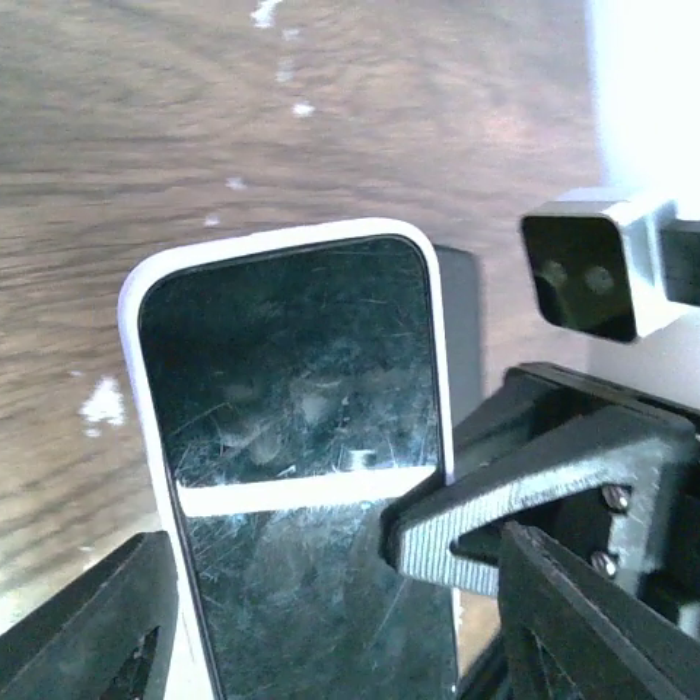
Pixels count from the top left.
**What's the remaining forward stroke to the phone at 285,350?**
4.6 cm.

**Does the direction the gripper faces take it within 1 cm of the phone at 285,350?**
No.

